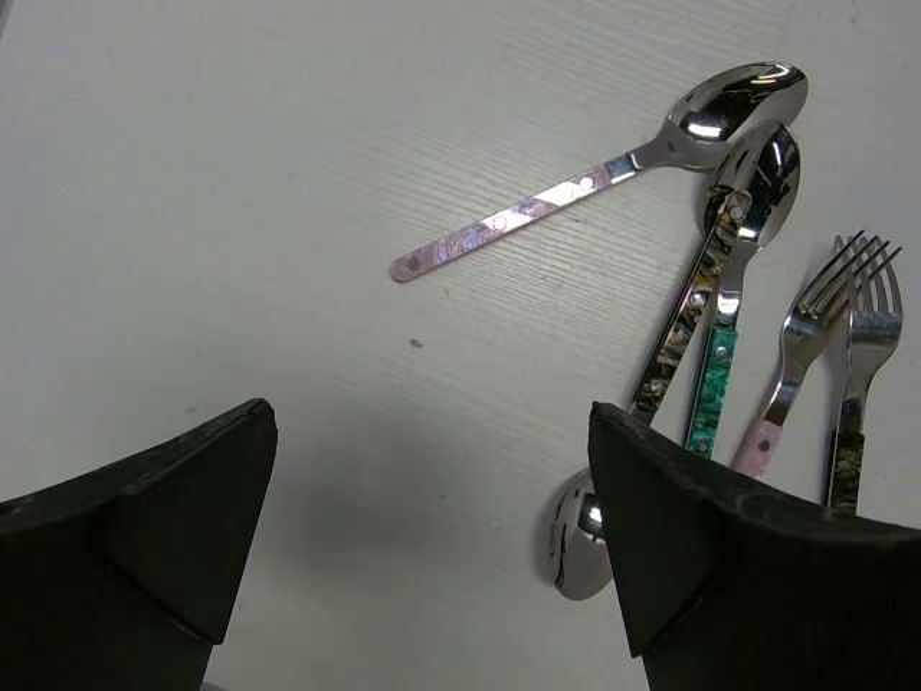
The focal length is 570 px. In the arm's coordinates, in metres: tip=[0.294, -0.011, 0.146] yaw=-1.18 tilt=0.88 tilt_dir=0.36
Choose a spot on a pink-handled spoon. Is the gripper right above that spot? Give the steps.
Pink-handled spoon: pixel (576, 186)
Where the gripper would land: (432, 383)
Gap right in the picture ≈ 0.070 m
Gap up in the picture ≈ 0.098 m
Picture right, in the arm's axes = (cos(yaw), sin(yaw)) = (cos(-1.18), sin(-1.18)) = (0.381, -0.925)
Picture up, in the arm's axes = (-sin(yaw), cos(yaw)) = (0.925, 0.381)
Move = gap right · picture right + gap up · picture up = 0.070 · (0.381, -0.925) + 0.098 · (0.925, 0.381) = (0.117, -0.027) m
Target = tip + move = (0.294, -0.011) + (0.117, -0.027) = (0.411, -0.038) m
Distance to move = √(0.117² + (-0.027)²) = 0.120 m
Lined up (within 0.02 m)? 0.120 ≥ 0.02, so no
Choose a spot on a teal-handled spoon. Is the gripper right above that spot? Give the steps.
Teal-handled spoon: pixel (715, 377)
Where the gripper would land: (432, 383)
Gap right in the picture ≈ 0.139 m
Gap up in the picture ≈ 0.004 m
Picture right, in the arm's axes = (cos(yaw), sin(yaw)) = (cos(-1.18), sin(-1.18)) = (0.381, -0.925)
Picture up, in the arm's axes = (-sin(yaw), cos(yaw)) = (0.925, 0.381)
Move = gap right · picture right + gap up · picture up = 0.139 · (0.381, -0.925) + 0.004 · (0.925, 0.381) = (0.057, -0.127) m
Target = tip + move = (0.294, -0.011) + (0.057, -0.127) = (0.351, -0.138) m
Distance to move = √(0.057² + (-0.127)²) = 0.139 m
Lined up (within 0.02 m)? 0.139 ≥ 0.02, so no
